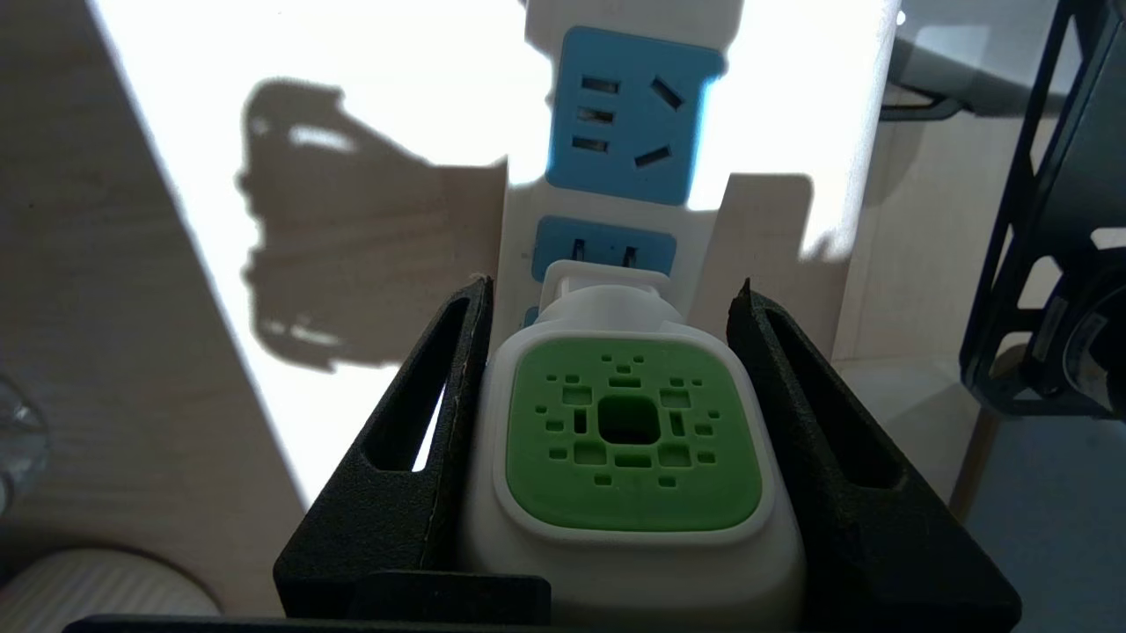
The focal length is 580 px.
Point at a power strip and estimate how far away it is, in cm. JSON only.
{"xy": [629, 115], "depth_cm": 12.5}
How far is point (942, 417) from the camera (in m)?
1.203
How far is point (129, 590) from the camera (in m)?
0.235
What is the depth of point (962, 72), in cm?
60.6
